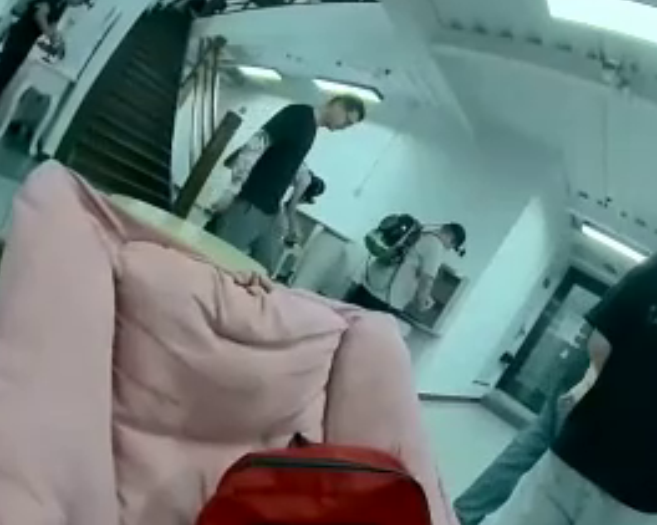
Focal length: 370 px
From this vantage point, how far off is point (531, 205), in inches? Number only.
133.5
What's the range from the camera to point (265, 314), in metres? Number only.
0.553
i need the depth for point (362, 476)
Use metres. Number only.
0.415
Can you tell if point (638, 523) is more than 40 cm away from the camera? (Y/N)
Y
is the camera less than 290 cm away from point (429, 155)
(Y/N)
N
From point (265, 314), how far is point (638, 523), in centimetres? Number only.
87.9
